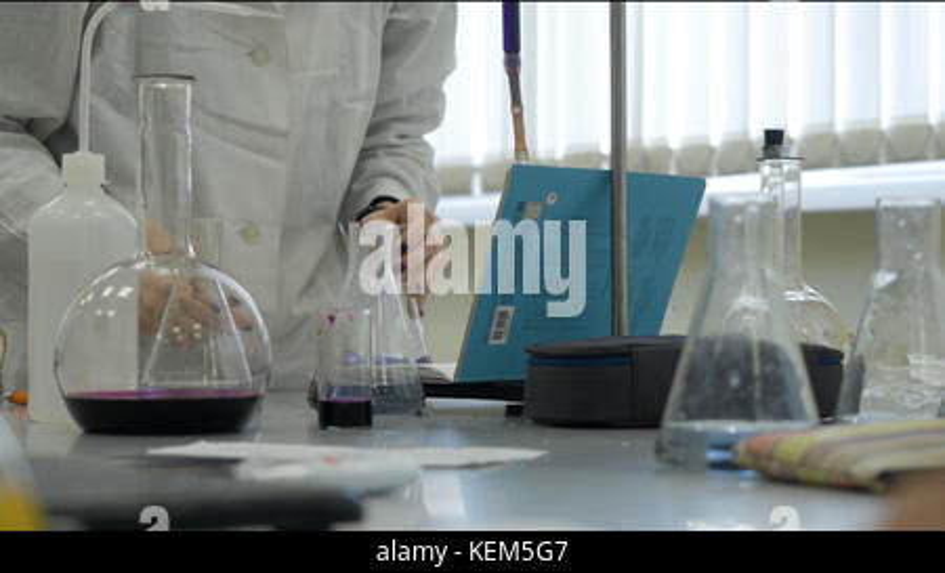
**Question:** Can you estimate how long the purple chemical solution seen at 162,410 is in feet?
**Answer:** 0.4 ft.

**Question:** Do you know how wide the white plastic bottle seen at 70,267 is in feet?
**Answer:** 0.2 ft.

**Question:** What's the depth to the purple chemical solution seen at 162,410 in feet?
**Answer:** 3.9 ft.

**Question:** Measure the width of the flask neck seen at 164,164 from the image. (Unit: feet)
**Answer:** 0.1 ft.

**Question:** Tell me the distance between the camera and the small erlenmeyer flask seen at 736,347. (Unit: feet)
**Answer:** 3.3 ft.

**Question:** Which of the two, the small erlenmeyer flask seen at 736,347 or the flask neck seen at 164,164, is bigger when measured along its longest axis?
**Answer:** The small erlenmeyer flask.

